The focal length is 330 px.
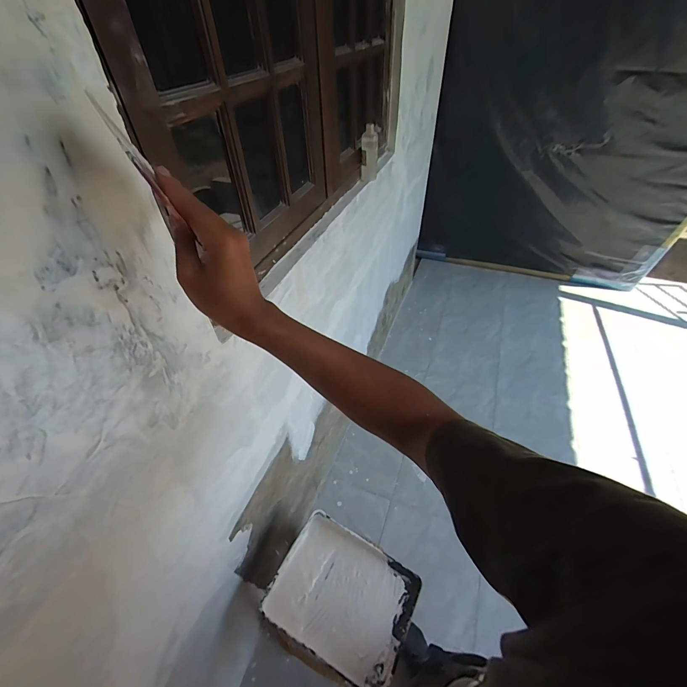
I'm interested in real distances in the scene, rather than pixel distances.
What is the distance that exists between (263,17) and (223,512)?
909 millimetres

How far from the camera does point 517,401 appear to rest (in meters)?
1.839

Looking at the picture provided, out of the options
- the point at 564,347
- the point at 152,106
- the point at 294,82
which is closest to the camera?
the point at 152,106

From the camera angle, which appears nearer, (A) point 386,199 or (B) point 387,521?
(A) point 386,199

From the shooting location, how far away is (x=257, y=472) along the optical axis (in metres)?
0.841

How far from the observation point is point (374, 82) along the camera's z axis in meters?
0.960

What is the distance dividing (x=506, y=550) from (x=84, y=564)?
495 millimetres

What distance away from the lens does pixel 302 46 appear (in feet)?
2.047

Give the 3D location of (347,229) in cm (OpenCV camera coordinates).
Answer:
(1.0, -32.8, 95.8)

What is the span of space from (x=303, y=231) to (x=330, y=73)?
33.2 cm

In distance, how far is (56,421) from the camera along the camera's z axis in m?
0.343

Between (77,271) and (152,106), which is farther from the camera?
(152,106)

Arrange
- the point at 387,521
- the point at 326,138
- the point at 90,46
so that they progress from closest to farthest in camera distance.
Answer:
1. the point at 90,46
2. the point at 326,138
3. the point at 387,521

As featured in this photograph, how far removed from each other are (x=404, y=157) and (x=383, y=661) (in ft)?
5.330

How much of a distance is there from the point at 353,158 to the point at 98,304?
84.9cm

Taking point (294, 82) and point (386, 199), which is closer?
point (294, 82)

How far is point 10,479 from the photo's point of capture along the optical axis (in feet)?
1.035

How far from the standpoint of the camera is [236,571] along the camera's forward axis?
85.8 cm

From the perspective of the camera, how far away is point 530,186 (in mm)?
2009

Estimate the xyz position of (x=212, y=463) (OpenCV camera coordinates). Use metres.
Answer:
(-0.250, 0.228, 0.636)

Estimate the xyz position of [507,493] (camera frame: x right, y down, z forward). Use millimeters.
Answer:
(125, 115, 256)

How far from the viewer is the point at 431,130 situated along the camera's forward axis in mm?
1728

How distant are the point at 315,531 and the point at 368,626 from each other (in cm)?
25.8
